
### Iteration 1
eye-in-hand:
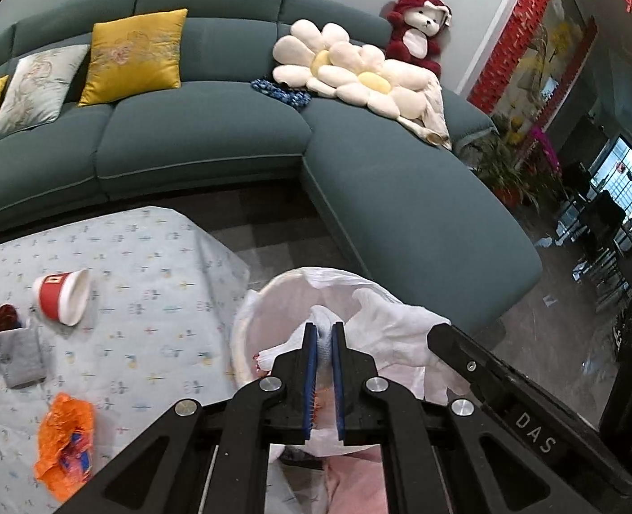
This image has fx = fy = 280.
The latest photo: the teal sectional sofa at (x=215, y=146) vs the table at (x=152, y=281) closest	the table

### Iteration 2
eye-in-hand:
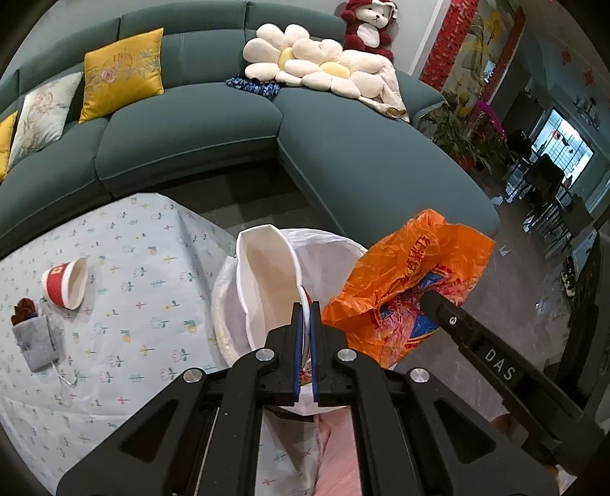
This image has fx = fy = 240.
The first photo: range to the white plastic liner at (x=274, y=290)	36.4 centimeters

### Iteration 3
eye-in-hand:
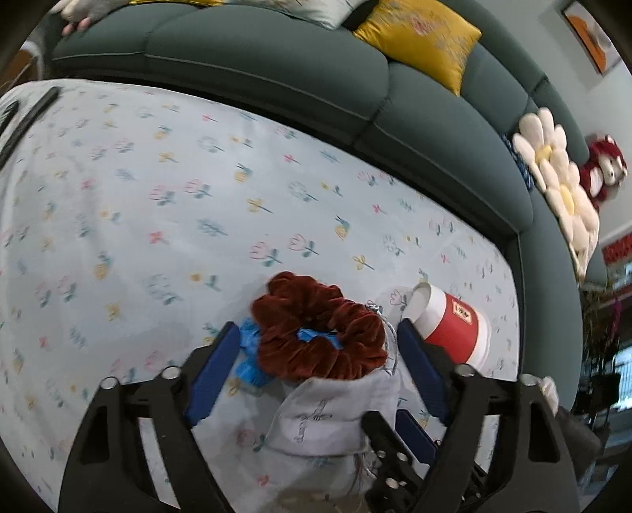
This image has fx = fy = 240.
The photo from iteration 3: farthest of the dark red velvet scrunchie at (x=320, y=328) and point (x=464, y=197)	point (x=464, y=197)
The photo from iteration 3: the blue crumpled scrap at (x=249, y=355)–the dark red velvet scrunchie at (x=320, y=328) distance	4.8 centimeters
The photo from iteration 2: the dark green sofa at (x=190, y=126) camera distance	63.8 centimeters
